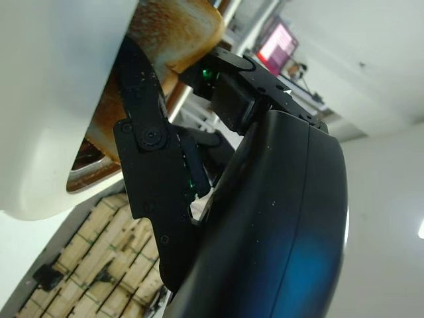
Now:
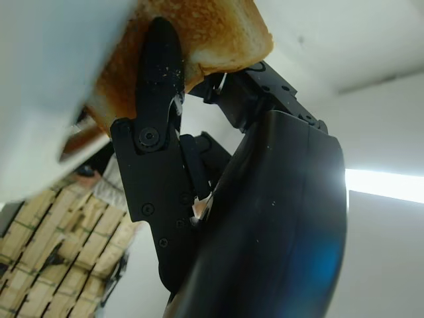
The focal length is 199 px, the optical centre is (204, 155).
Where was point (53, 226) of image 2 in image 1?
[107, 243]
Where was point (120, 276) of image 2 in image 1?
[159, 307]
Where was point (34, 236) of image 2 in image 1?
[90, 250]
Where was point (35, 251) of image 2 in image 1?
[89, 265]
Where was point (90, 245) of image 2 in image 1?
[136, 267]
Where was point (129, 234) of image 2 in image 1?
hidden
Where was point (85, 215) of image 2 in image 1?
[135, 236]
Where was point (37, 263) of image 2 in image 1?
[88, 277]
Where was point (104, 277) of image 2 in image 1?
[144, 304]
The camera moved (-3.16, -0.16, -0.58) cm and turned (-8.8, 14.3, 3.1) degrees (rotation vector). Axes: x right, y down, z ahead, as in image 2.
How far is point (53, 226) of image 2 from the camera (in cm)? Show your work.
Match in image 1: (107, 243)
Lens distortion: small
With the camera's turn undone = (107, 243) rotated by (8.8, -14.3, -3.1) degrees = (49, 227)
Shift in x = 49 - 53 = -4 px, too small to triangulate
Depth ≈ 272.8 cm
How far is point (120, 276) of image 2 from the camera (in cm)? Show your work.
Match in image 1: (159, 307)
Lens distortion: small
With the camera's turn undone = (159, 307) rotated by (8.8, -14.3, -3.1) degrees = (118, 277)
Shift in x = 118 - 120 = -2 px, too small to triangulate
Depth ≈ 306.4 cm
